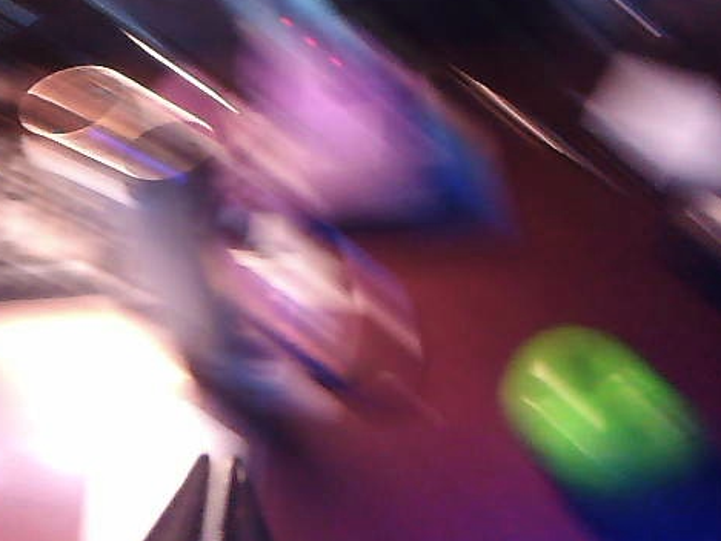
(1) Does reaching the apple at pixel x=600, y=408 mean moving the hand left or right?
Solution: Easy: right.
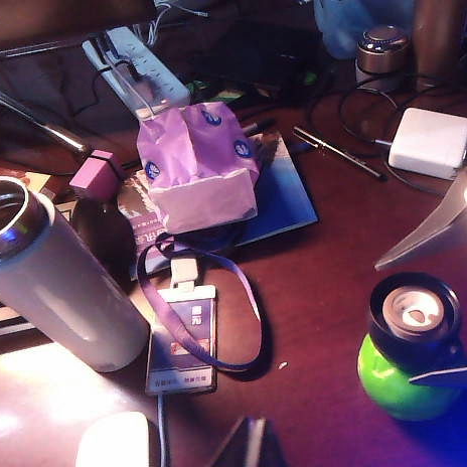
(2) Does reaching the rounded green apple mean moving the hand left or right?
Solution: Easy: right.
